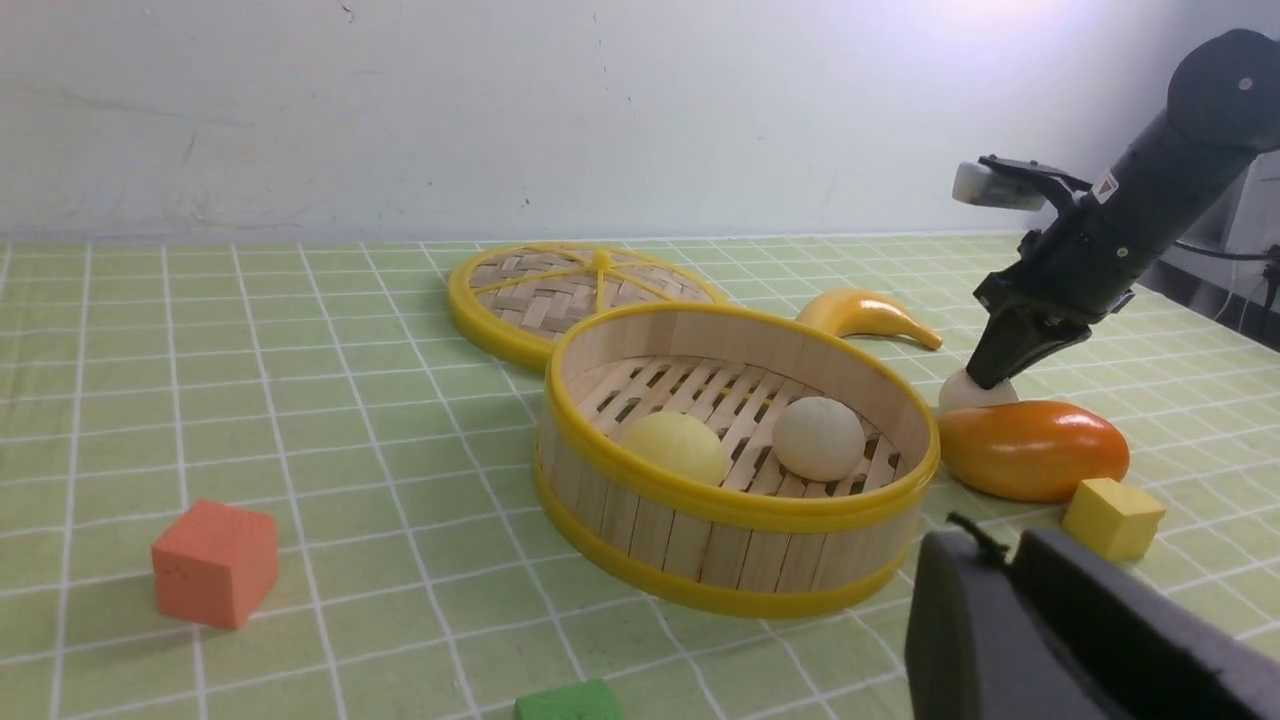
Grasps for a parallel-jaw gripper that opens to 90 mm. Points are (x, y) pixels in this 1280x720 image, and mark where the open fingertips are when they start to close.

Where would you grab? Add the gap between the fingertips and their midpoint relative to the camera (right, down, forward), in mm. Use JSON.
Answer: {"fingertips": [[144, 579], [290, 582]], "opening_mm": 57, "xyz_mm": [-180, 88, 382]}

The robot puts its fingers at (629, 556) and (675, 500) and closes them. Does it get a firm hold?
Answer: Yes

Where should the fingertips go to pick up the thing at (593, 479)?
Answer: [[522, 392], [669, 415]]

